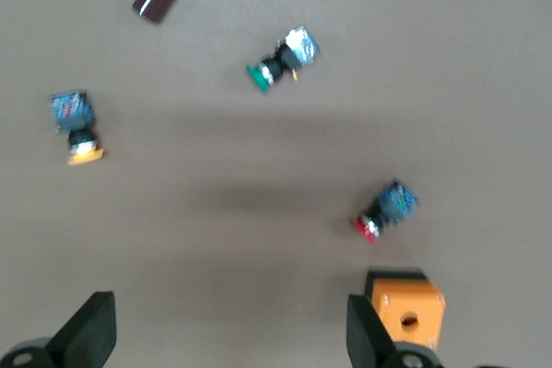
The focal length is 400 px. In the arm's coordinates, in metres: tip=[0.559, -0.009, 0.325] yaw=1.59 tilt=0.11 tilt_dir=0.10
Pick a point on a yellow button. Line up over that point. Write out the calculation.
Yellow button: pixel (409, 312)
Going straight down, the gripper lands at: (246, 149)
Error right in the image ≈ 0.192 m
Error up in the image ≈ -0.194 m
Image right, in the arm's axes = (cos(yaw), sin(yaw)) = (cos(1.59), sin(1.59)) = (-0.019, 1.000)
Image up, in the arm's axes = (-sin(yaw), cos(yaw)) = (-1.000, -0.019)
Move = error right × image right + error up × image up = 0.192 × (-0.019, 1.000) + (-0.194) × (-1.000, -0.019) = (0.190, 0.196) m
New position = tip + move = (0.559, -0.009) + (0.190, 0.196) = (0.749, 0.187) m
Length of the move = √(0.190² + 0.196²) = 0.273 m
Already lined up (within 0.02 m)? 0.273 ≥ 0.02, so no
